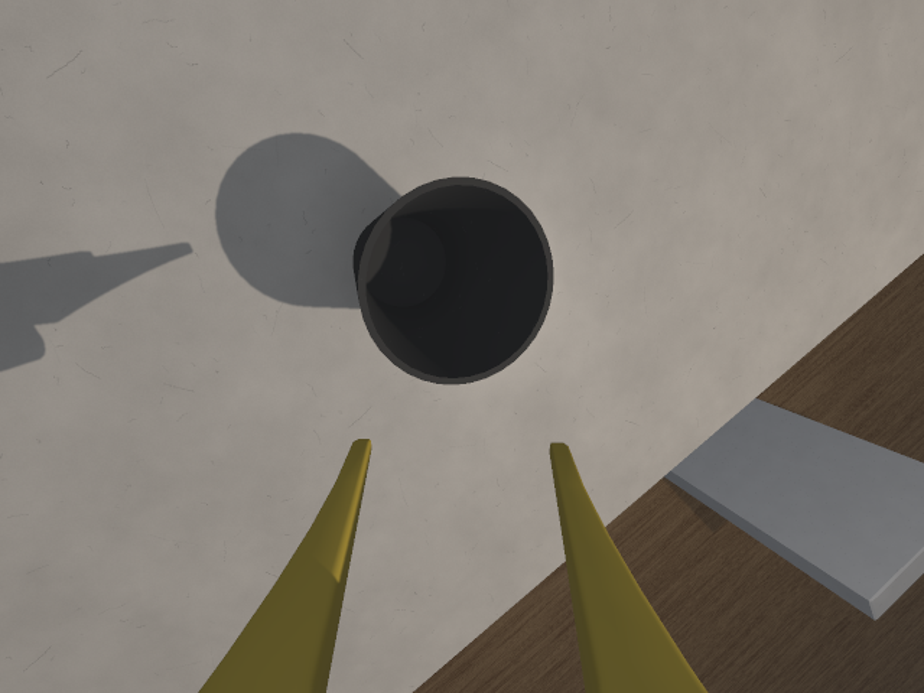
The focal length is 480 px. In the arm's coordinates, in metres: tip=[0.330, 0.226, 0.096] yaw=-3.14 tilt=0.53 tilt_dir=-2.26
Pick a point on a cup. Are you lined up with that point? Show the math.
Cup: pixel (454, 280)
Where the gripper would land: (393, 359)
Gap right in the image ≈ 0.055 m
Gap up in the image ≈ 0.019 m
Image right, in the arm's axes = (cos(yaw), sin(yaw)) = (cos(-3.14), sin(-3.14)) = (-1.000, -0.002)
Image up, in the arm's axes = (-sin(yaw), cos(yaw)) = (0.002, -1.000)
Move = gap right · image right + gap up · image up = 0.055 · (-1.000, -0.002) + 0.019 · (0.002, -1.000) = (-0.055, -0.019) m
Goal = tip + move = (0.330, 0.226) + (-0.055, -0.019) = (0.275, 0.207) m
Distance to move = √((-0.055)² + (-0.019)²) = 0.058 m
Lined up (within 0.02 m)? 0.058 ≥ 0.02, so no
